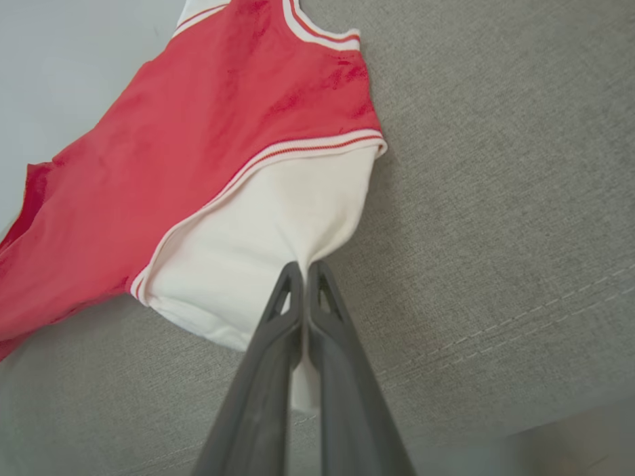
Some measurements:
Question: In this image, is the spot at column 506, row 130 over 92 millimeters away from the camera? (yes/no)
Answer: Yes.

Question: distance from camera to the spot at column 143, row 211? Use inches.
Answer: The spot at column 143, row 211 sits about 9.3 inches away.

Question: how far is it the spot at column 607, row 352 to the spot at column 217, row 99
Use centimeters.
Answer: Just about 25.2 centimeters.

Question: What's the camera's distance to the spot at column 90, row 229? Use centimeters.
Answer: Somewhere near 26.3 centimeters.

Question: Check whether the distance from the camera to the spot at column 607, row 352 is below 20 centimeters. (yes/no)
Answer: Yes.

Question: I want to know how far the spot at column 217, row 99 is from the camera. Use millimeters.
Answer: Estimated at 233 millimeters.

